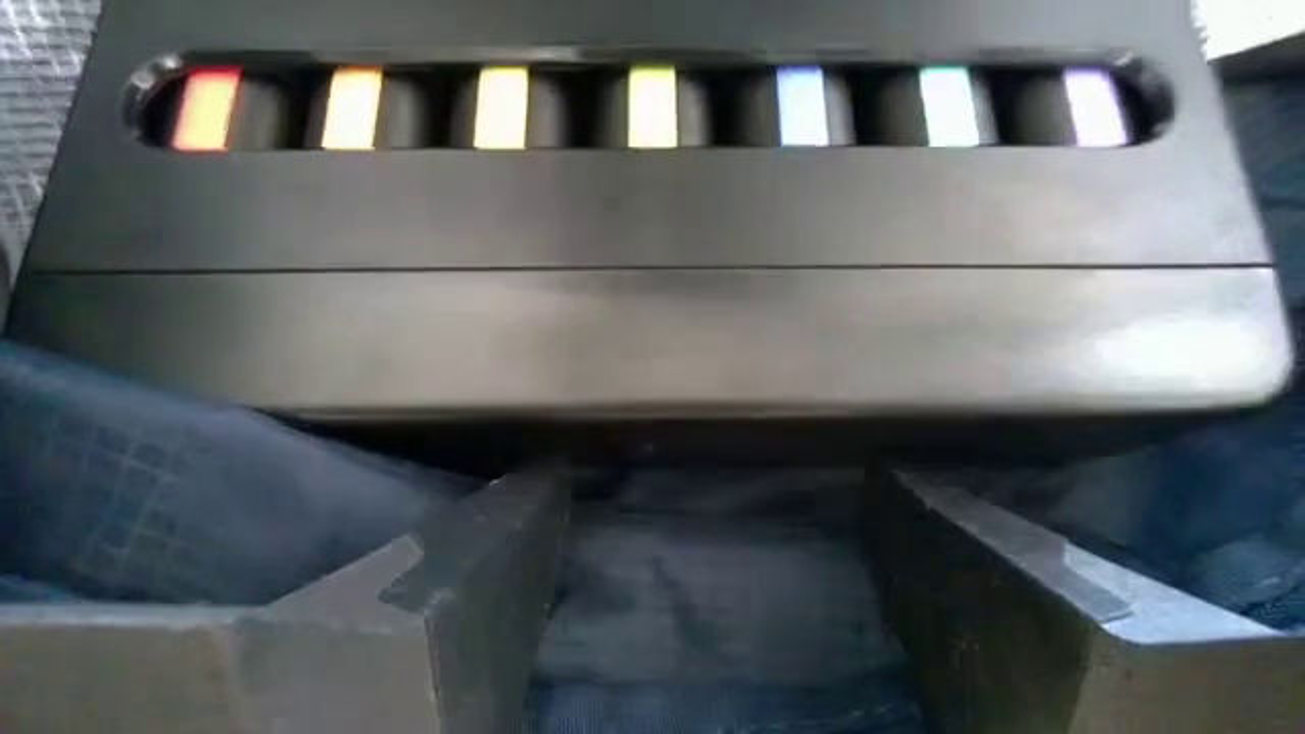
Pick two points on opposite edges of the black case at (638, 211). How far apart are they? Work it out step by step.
Physical span ≈ 16.4 cm
Endpoints: (41, 211), (1255, 211)
Span in pixels = 1255 - 41 = 1214 px
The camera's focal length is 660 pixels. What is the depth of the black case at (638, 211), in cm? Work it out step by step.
Depth = focal length × physical span / span in pixels = 660 × 16.4 / 1214 = 8.9 cm
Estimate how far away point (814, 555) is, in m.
0.107
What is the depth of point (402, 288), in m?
0.085
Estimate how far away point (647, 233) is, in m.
0.088
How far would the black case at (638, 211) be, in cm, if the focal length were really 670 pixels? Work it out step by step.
Depth = focal length × physical span / span in pixels = 670 × 16.4 / 1214 = 9.1 cm
